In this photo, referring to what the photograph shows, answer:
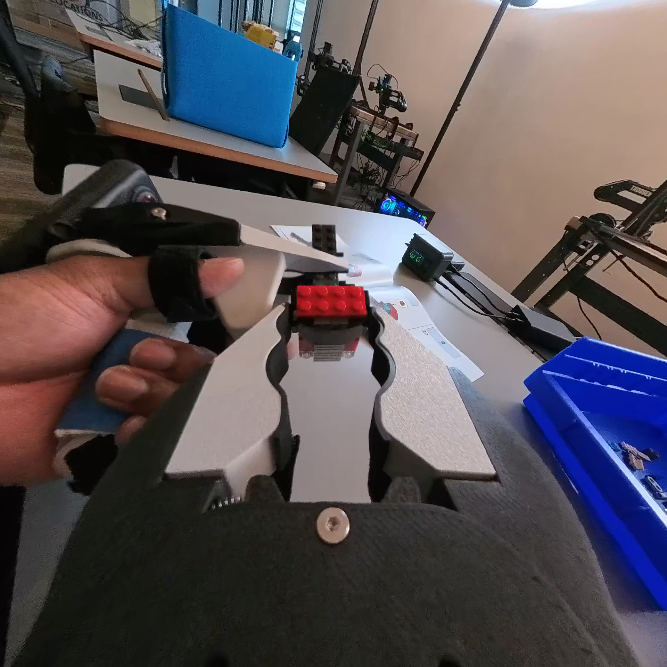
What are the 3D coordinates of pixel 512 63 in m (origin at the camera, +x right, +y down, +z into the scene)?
(1.463, -2.203, 2.286)

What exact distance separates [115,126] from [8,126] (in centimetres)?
252.9

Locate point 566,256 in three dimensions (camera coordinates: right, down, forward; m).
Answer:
(1.162, -0.386, 1.398)

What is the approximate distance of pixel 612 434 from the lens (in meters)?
0.36

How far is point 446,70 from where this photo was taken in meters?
2.73

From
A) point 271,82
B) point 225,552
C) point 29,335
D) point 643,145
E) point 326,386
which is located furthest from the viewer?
point 643,145

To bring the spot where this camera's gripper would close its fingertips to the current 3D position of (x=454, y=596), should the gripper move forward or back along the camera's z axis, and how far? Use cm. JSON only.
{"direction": "back", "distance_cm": 11.0}

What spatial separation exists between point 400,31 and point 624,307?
11.793ft

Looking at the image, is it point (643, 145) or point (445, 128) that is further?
point (445, 128)

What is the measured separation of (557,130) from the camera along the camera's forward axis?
2.12 meters

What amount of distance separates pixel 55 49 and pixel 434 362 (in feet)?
23.16

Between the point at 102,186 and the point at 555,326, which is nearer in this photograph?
the point at 102,186

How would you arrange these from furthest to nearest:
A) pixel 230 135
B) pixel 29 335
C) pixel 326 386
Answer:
pixel 230 135 → pixel 326 386 → pixel 29 335

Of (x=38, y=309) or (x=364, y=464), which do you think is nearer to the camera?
(x=38, y=309)

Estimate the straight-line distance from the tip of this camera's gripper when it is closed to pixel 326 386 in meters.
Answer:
0.13

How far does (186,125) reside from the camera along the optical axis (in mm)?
923

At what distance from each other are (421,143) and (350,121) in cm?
105.1

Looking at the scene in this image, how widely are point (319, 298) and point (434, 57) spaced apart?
13.004 feet

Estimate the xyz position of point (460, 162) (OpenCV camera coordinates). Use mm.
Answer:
(1246, -1678, 2739)

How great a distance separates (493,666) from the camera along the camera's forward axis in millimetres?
37

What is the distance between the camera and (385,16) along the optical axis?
10.455 ft

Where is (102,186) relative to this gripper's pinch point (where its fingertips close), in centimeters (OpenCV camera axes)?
(-14.4, -7.8, 2.3)

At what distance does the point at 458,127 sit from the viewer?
2700mm

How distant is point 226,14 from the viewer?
493.3cm

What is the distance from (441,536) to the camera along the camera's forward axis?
0.05m

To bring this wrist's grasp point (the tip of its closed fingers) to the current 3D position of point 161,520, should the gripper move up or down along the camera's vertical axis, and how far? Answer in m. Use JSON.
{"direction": "down", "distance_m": 0.051}

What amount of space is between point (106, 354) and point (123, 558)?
0.11m
